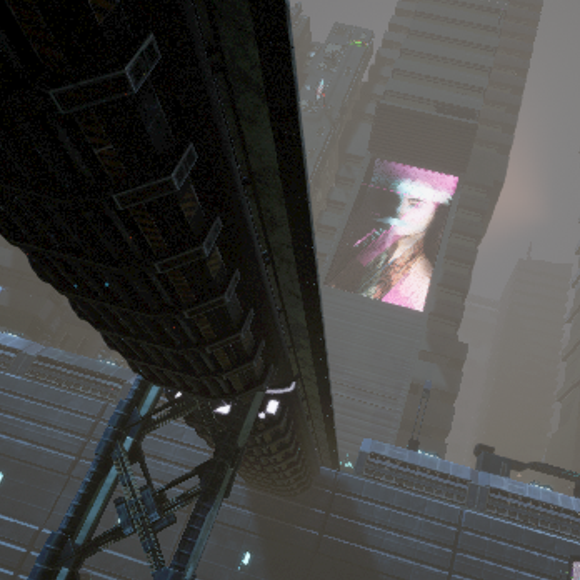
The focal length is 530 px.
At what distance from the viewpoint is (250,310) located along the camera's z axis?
9783 mm

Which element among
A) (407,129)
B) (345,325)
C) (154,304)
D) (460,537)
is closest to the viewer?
(154,304)

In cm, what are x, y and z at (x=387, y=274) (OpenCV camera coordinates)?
(1222, -187, 6461)

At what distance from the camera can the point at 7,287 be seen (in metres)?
43.9

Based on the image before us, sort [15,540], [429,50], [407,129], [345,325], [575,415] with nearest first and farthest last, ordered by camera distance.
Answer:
[15,540] < [345,325] < [407,129] < [429,50] < [575,415]

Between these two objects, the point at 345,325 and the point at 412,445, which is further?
the point at 345,325

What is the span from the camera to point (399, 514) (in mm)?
23452

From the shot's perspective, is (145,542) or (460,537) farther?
(460,537)

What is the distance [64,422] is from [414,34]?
46565 mm

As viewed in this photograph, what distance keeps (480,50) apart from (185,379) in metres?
51.0

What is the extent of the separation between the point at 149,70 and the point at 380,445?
23606mm

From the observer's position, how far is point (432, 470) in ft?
81.1

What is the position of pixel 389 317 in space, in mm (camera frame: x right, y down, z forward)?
(7849, 2184, 40711)

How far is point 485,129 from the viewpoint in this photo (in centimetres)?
5357

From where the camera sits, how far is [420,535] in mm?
22874

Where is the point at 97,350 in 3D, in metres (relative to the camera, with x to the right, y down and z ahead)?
(-14.41, 4.81, 43.75)

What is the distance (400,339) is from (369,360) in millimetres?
3017

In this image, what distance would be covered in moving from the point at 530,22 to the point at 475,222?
31.6 m

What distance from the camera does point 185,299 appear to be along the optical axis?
325 inches

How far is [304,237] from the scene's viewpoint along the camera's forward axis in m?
8.93

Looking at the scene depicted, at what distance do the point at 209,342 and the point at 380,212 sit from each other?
55.4 m

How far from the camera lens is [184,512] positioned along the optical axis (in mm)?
24853
